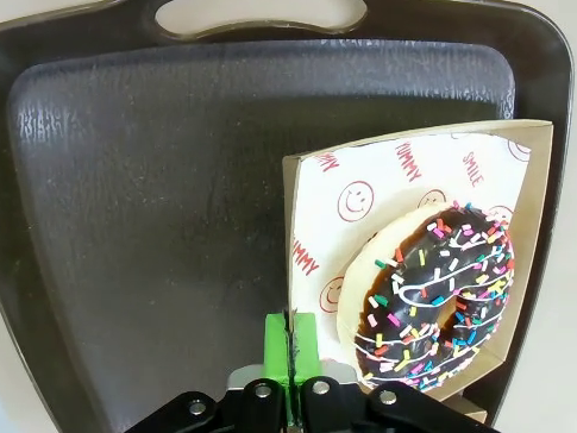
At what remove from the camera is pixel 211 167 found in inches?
7.69

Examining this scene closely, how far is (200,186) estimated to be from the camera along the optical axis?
19.8 cm

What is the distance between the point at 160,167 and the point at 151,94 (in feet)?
0.11

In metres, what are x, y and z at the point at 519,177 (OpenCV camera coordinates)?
(0.110, -0.018, 0.186)

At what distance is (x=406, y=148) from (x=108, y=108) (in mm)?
130

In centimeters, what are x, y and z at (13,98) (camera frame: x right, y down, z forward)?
(-13.2, -5.5, 17.2)

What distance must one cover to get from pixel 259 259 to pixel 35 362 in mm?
144

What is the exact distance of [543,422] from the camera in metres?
0.32

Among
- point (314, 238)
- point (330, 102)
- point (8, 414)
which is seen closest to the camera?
point (314, 238)

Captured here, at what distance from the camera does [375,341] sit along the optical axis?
16.3cm

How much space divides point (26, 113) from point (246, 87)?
0.354 feet

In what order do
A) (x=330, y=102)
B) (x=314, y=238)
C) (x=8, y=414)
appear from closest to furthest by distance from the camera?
(x=314, y=238), (x=330, y=102), (x=8, y=414)

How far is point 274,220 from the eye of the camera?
208mm

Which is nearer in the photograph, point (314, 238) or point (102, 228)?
point (314, 238)

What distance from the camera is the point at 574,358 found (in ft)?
0.94

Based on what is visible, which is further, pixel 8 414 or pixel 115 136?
pixel 8 414

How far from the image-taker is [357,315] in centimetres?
15.9

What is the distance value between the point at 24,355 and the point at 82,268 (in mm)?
64

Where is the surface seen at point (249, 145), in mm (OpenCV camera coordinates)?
(-18, -32, 193)

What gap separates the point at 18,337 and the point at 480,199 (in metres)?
0.24

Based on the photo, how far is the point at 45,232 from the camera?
7.84 inches

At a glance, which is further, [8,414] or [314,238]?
[8,414]

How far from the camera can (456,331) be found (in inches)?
7.33
